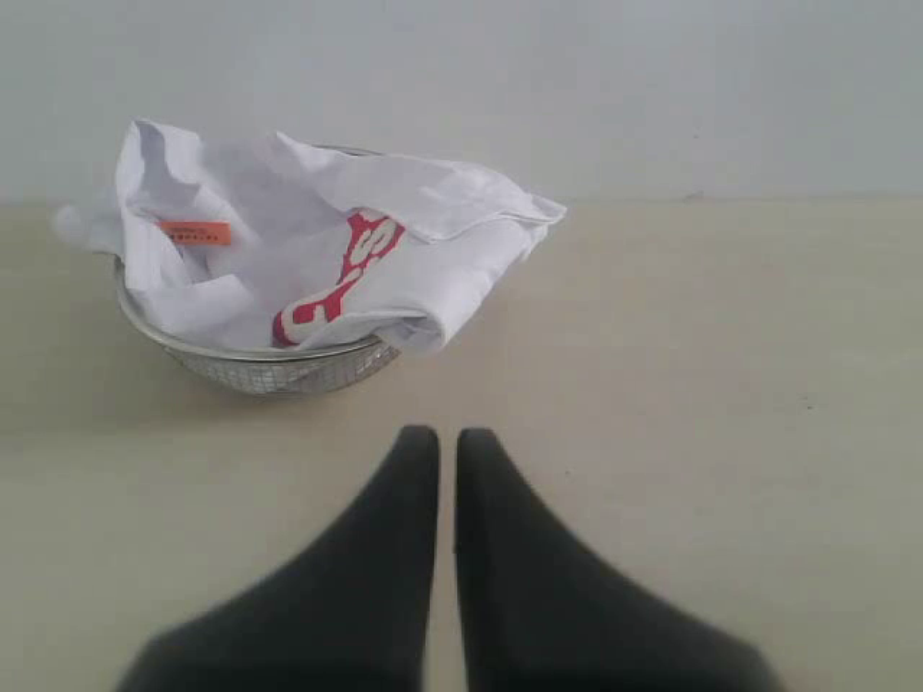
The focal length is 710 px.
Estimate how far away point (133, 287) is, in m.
0.38
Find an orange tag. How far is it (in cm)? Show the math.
Pixel: (183, 231)
Edge pixels: (166, 232), (230, 232)
Apparent size = 230 - 166 = 64 px
Physical size ≈ 4.0 cm
Depth = focal length × physical size / apparent size = 710 × 4.0 / 64 = 44.4 cm
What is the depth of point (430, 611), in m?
0.06
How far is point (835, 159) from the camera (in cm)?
70.1
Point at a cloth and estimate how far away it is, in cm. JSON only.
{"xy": [348, 248], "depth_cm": 46.7}
